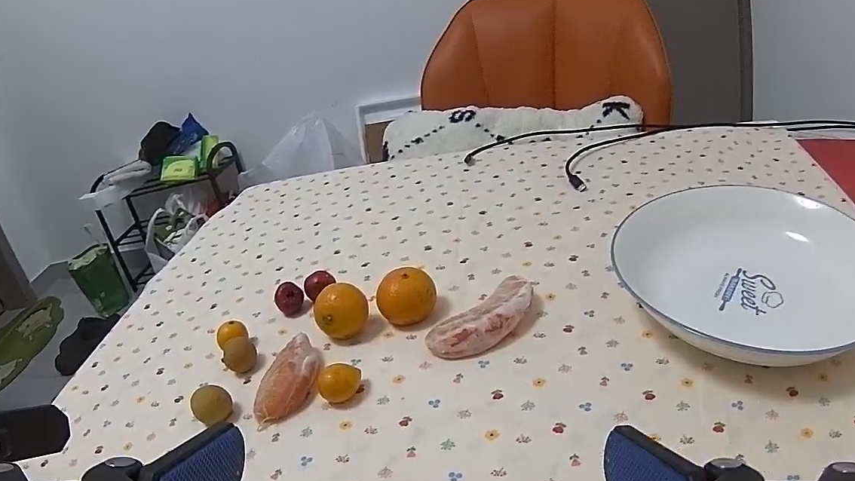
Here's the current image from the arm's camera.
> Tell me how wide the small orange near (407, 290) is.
4cm, roughly.
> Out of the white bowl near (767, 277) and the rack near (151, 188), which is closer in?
The white bowl is the nearer one.
